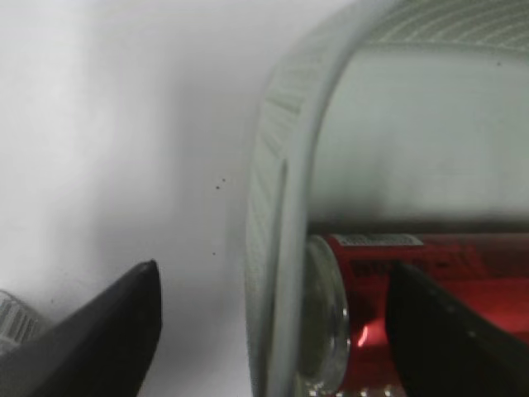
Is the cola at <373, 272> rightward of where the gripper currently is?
yes
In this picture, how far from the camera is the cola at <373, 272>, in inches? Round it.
Roughly 5 in.
